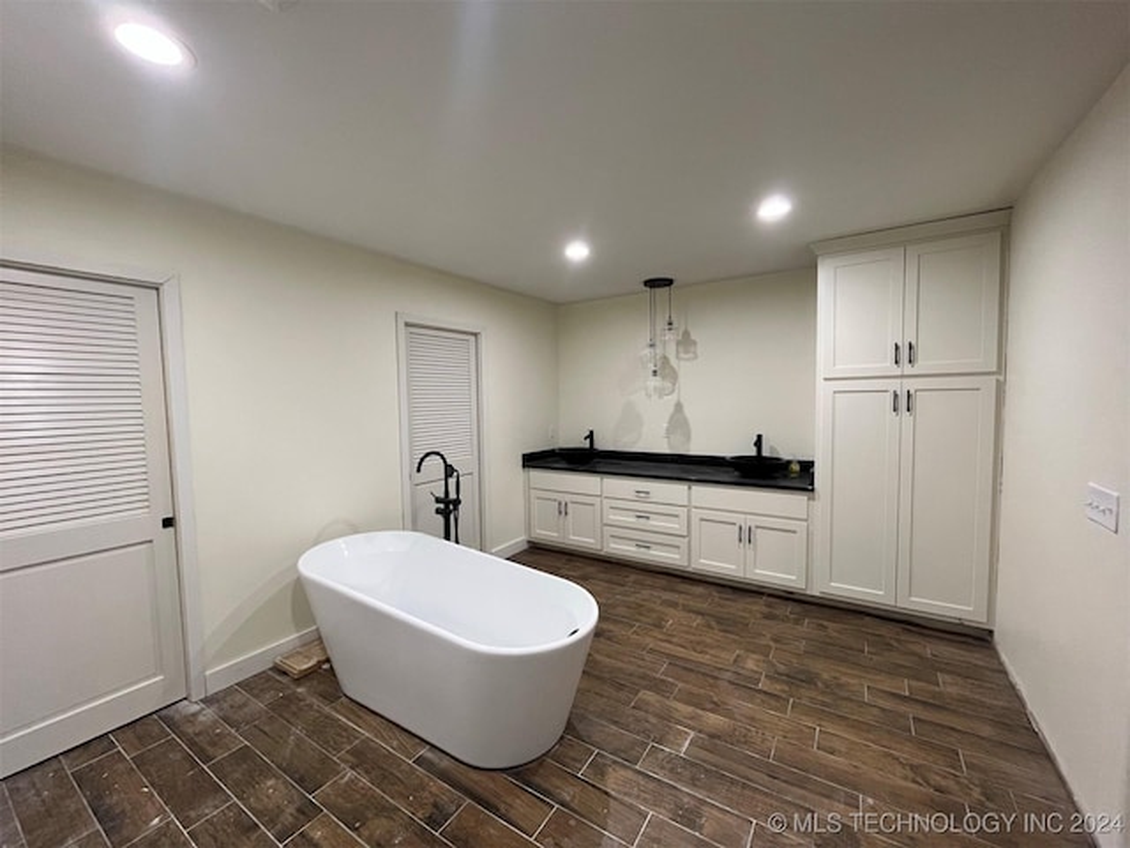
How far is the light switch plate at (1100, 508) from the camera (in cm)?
144.3
